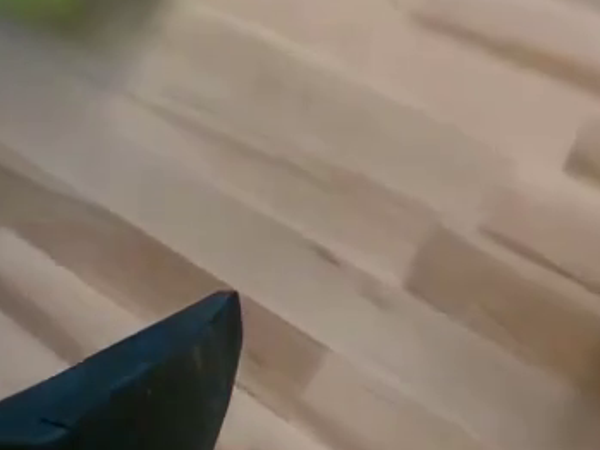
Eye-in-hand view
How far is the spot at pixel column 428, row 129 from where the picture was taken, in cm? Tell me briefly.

The spot at pixel column 428, row 129 sits about 29.6 cm away.

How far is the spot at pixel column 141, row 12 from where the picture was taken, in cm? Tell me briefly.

The spot at pixel column 141, row 12 sits about 38.5 cm away.

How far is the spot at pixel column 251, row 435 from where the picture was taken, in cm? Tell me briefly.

The spot at pixel column 251, row 435 sits about 30.0 cm away.

